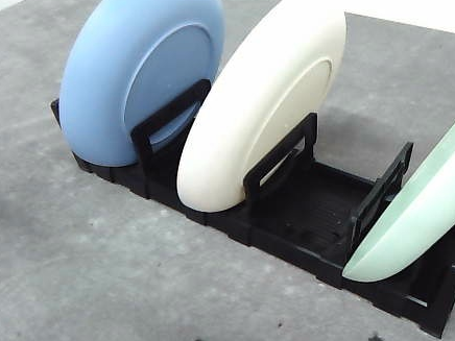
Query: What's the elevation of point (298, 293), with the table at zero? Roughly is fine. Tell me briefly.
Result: Relative to the table, the height of point (298, 293) is 0 centimetres.
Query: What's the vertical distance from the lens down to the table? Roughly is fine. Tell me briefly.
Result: The lens's height over the table is 31 centimetres.
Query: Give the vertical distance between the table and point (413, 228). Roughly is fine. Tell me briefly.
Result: Relative to the table, the height of point (413, 228) is 13 centimetres.
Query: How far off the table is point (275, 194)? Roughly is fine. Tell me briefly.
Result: Measured up from the table, point (275, 194) is at 2 centimetres.
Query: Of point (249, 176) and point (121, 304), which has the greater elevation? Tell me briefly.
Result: The one that's higher is point (249, 176).
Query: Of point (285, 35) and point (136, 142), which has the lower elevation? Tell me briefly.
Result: The one that's lower is point (136, 142).
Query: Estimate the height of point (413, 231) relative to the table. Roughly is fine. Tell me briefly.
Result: Point (413, 231) is 12 centimetres above the table.
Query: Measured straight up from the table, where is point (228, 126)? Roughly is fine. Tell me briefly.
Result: Relative to the table, the height of point (228, 126) is 14 centimetres.
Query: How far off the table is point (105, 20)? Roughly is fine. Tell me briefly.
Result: Point (105, 20) is 18 centimetres above the table.
